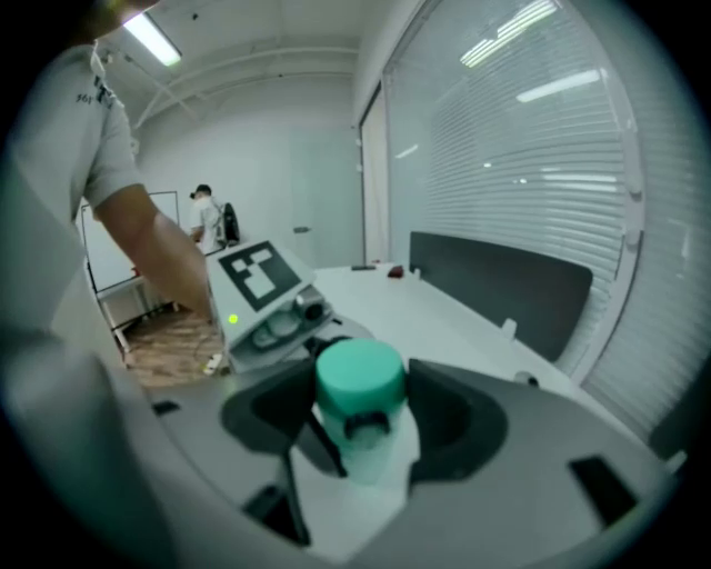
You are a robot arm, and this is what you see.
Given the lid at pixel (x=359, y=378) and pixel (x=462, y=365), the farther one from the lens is pixel (x=462, y=365).
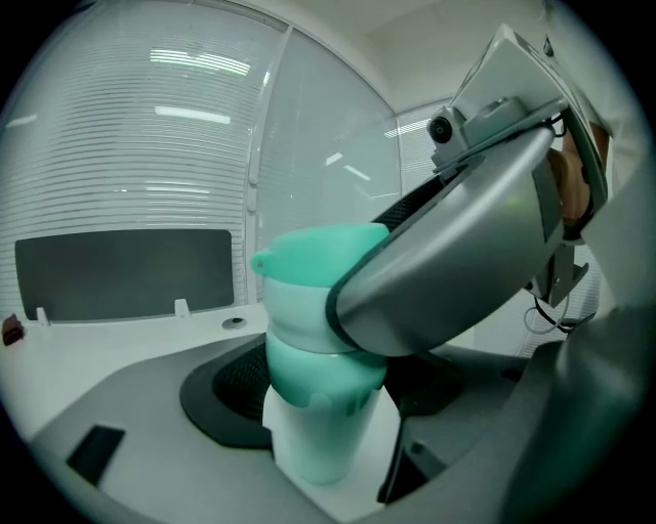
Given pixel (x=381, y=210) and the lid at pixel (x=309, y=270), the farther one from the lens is pixel (x=381, y=210).
